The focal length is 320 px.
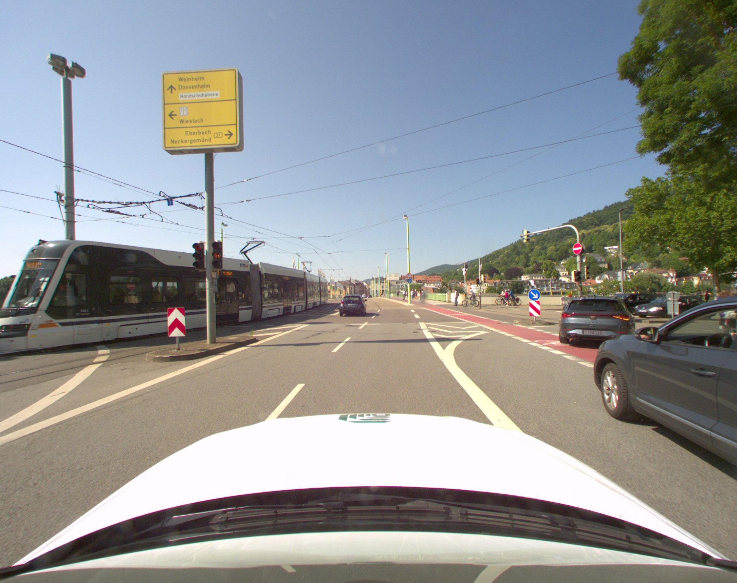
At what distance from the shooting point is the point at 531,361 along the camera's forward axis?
706 centimetres

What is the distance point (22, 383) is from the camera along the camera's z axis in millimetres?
5790

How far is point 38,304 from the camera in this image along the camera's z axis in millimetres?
9920

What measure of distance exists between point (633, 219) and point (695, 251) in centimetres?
698

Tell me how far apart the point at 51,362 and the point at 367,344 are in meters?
8.21

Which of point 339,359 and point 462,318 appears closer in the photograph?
point 339,359

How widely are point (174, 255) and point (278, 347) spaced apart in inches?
313

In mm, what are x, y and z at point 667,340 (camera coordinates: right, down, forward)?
(2912, 468, 3171)

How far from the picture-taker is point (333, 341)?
10.1 m

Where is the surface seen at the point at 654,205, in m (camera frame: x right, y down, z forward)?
(31.36, -9.27, 35.84)

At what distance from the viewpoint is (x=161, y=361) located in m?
7.41

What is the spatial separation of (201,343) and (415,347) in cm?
629

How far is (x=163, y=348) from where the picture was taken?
31.0 feet

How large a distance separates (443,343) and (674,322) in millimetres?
6658

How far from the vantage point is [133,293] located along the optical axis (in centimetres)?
1180

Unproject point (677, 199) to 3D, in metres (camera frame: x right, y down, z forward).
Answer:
(30.97, -9.11, 32.78)

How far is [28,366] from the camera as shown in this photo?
7.36m

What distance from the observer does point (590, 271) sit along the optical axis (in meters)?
17.1

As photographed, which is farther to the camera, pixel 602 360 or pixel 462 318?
pixel 462 318

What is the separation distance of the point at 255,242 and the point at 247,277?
477 cm

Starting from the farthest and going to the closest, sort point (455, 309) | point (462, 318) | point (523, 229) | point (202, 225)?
point (455, 309), point (523, 229), point (462, 318), point (202, 225)

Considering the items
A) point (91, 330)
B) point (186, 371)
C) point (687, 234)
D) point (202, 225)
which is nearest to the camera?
point (186, 371)

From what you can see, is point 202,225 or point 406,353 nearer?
point 406,353
